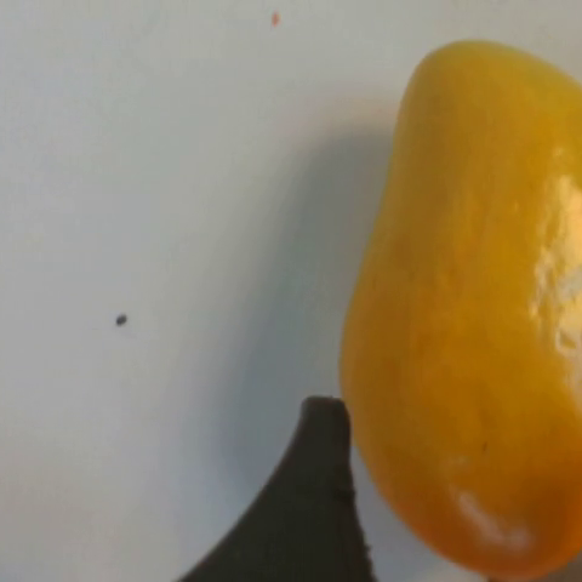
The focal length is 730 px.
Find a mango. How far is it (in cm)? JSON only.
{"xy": [496, 315], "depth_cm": 14.1}
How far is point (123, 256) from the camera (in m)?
0.214
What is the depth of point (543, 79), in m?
0.153
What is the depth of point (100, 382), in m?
0.212
